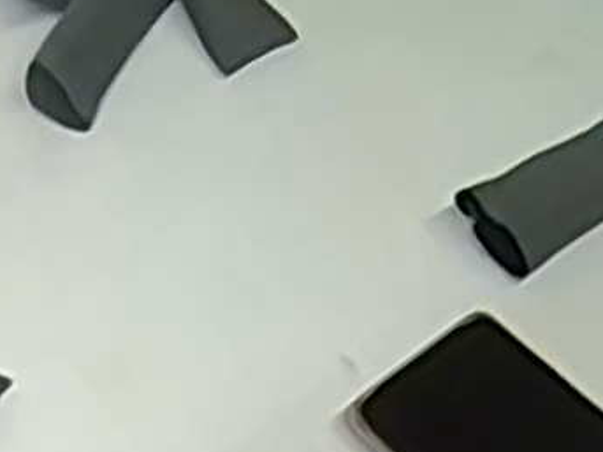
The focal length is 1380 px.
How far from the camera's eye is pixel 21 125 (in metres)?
0.56

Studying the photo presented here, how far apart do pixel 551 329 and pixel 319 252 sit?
0.09 metres

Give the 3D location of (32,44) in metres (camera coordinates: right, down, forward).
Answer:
(-0.114, -0.077, 0.578)

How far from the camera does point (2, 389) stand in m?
0.48

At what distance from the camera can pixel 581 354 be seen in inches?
20.80

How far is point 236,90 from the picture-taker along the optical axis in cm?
59.7

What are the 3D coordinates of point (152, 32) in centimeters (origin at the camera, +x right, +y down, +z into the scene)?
(-6.5, -8.5, 60.5)

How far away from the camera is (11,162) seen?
54.8 cm

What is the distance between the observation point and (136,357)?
1.656 ft

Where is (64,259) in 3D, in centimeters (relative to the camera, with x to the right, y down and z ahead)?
(-9.1, 1.3, 52.5)

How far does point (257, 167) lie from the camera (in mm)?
576

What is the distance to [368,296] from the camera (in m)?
0.54

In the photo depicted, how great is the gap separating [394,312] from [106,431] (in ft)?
0.40

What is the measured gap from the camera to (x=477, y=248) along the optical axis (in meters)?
0.56
